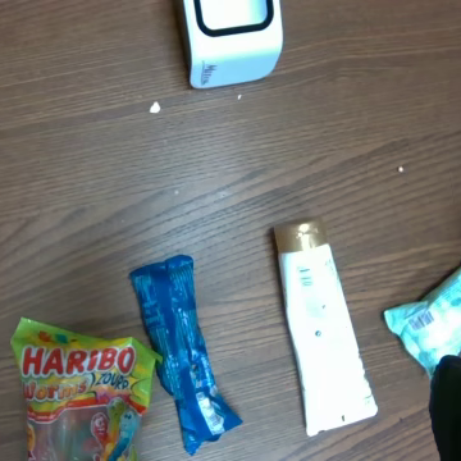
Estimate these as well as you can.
Which would survive longer if the image were gradually cropped from the left: the white tube @ 338,398 or the white scanner @ 233,33? Answer: The white tube.
Reading across the image the way English is read, which one comes later, the white tube @ 338,398 or the white scanner @ 233,33? Answer: The white tube.
Picture a shutter sliding down over the image from the top. Which gets covered first: the white scanner @ 233,33 or the white tube @ 338,398? Answer: The white scanner.
If pixel rows were numbered from the bottom of the photo upward, which of the white tube @ 338,398 or the white scanner @ 233,33 would sit on a lower-numbered row? Answer: The white tube.
